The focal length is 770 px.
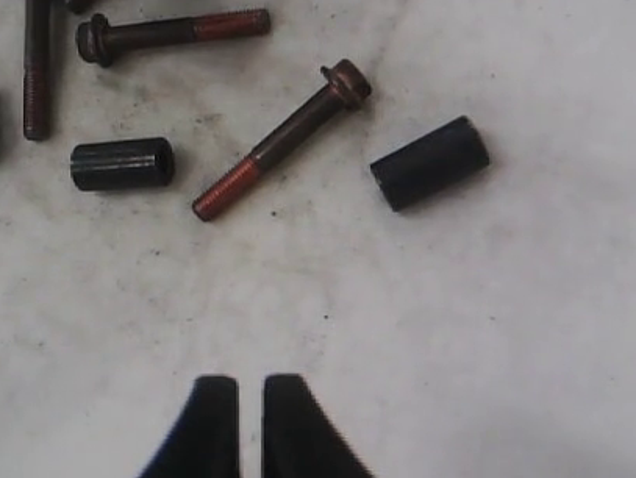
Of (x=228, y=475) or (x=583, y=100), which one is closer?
(x=228, y=475)

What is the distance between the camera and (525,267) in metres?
0.246

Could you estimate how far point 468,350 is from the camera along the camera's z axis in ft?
0.799

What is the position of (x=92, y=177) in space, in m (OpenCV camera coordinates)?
(-0.082, -0.022, 0.273)

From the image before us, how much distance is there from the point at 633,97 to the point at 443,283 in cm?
8.3

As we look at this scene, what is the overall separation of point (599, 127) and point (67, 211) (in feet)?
0.621

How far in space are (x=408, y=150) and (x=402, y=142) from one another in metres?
0.016

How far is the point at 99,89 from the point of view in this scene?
0.297m

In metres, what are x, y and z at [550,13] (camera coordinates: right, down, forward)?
(0.078, -0.076, 0.264)

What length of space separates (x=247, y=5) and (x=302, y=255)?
10.2 centimetres

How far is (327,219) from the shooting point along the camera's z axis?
0.864 ft

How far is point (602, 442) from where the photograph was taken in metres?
0.229

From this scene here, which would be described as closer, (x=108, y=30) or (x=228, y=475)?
(x=228, y=475)

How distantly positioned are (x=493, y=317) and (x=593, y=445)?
45 mm

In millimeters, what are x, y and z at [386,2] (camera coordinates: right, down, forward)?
(25, -86, 279)

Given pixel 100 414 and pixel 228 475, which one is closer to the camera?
pixel 228 475

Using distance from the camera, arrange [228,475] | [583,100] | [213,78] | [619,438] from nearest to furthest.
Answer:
[228,475] → [619,438] → [583,100] → [213,78]

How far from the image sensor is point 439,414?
240 mm

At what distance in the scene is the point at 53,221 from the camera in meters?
0.287

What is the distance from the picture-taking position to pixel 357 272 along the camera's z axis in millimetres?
257

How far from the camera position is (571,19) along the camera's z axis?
0.262 metres

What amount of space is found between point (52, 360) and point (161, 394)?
0.045 metres

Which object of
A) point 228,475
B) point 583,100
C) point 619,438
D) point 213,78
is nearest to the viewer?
point 228,475
